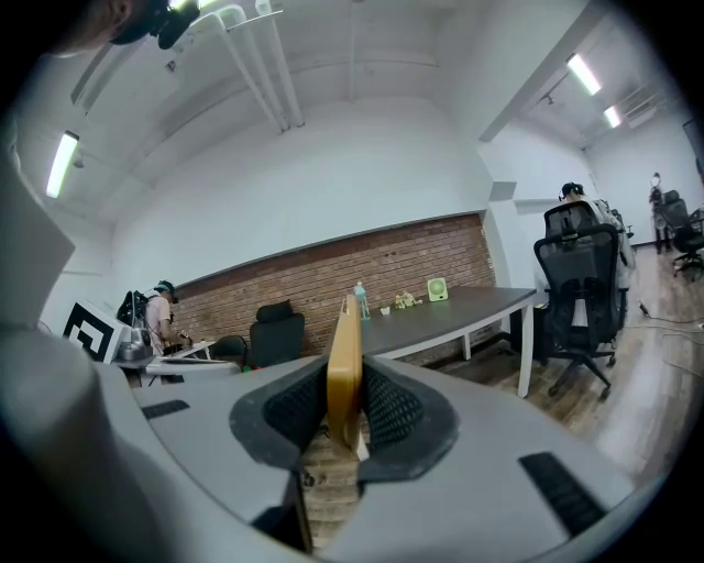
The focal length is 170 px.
> Would you say the surface at <436, 180> sits under 2 meters away from the camera? Yes or no?
yes
> The surface at <479, 181> is how far from the camera?
About 1.29 meters.
> Need depth of the surface at <436, 155> from the camera.
Looks like 1.36 meters.
> Estimate the true distance between the surface at <436, 180> and the surface at <436, 155>.
Just about 0.33 meters.
> From the surface at <454, 361>, how far is the surface at <309, 312>?
Straight line: 1.56 meters.
> From where this photo was taken, how far away is the surface at <308, 320>?
Roughly 1.46 meters.
